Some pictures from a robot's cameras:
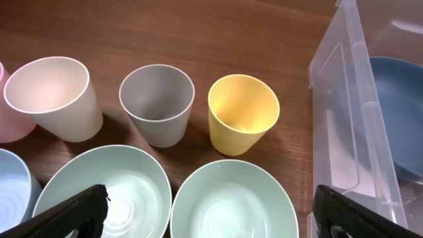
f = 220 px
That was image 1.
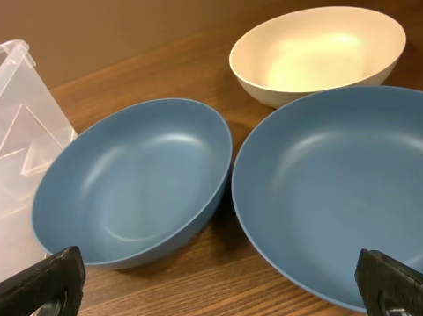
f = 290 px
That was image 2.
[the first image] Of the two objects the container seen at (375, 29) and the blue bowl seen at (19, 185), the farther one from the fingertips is the container.
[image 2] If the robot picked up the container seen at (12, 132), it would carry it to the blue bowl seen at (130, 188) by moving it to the right in the frame.
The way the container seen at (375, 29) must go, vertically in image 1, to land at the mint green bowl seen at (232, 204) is down.
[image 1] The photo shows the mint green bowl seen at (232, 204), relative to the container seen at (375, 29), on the left.
